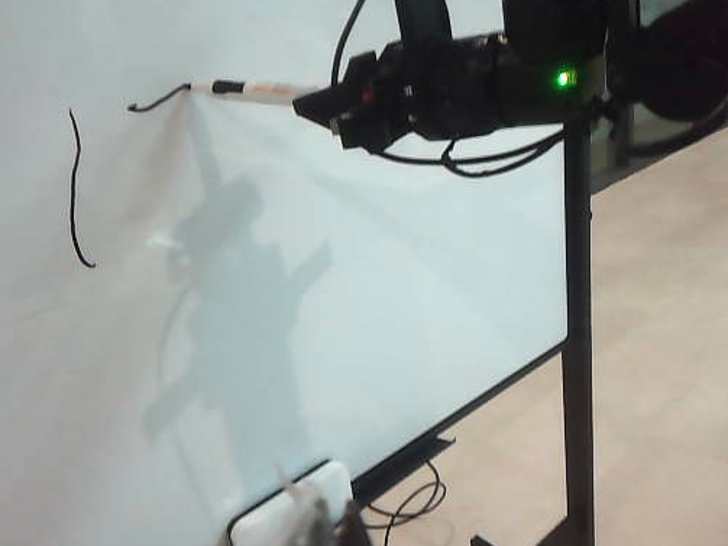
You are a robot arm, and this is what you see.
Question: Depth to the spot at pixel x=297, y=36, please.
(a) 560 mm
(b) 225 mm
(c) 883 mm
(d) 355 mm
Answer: (a)

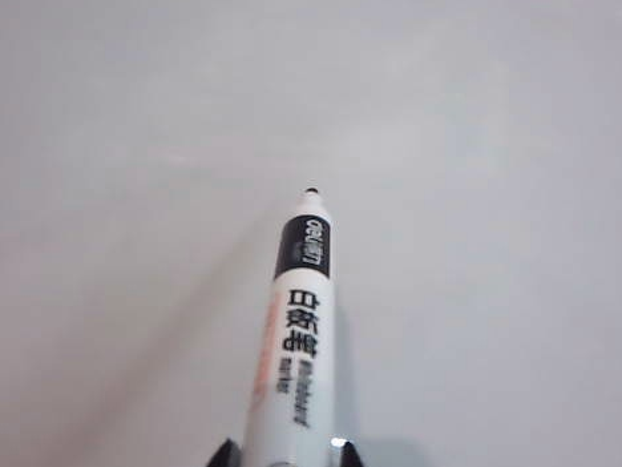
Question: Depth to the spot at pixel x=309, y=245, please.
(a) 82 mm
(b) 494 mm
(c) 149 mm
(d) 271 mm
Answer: (c)

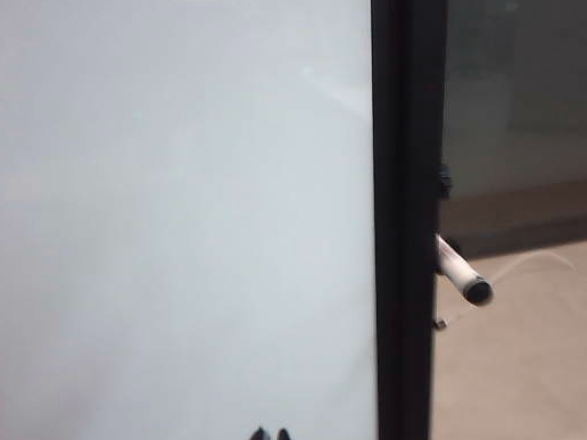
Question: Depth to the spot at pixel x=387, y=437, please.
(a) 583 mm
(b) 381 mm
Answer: (b)

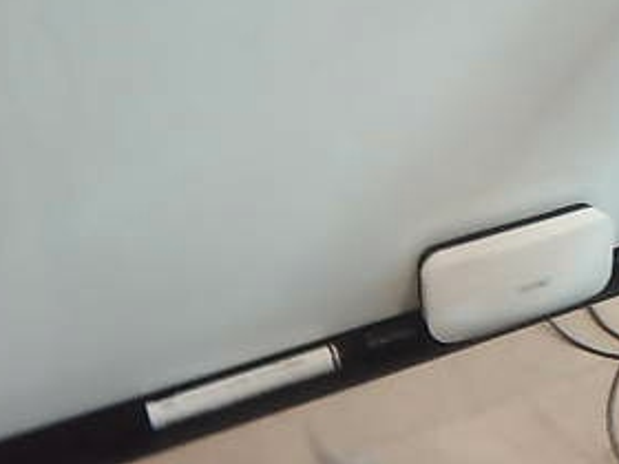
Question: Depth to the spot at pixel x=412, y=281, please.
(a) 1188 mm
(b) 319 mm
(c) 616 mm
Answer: (c)

